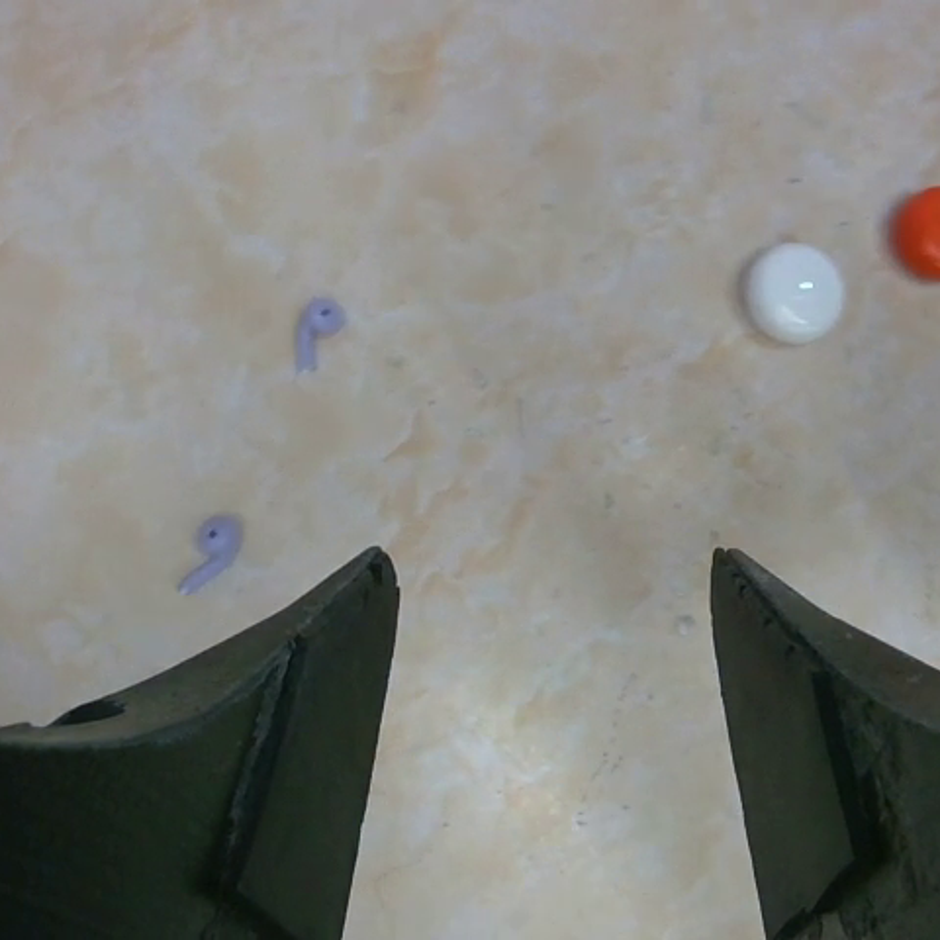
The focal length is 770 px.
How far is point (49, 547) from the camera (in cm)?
30.2
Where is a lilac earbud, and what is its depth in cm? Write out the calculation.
Location: (220, 537)
Edge pixels: (203, 586), (226, 516)
Span in pixels = √((226 − 203)² + (586 − 516)²) = 74 px
Actual span ≈ 3.0 cm
Depth = focal length × actual span ÷ span in pixels = 770 × 3.0 ÷ 74 = 31.2 cm
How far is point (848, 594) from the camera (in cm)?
37.0
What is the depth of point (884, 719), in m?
0.071
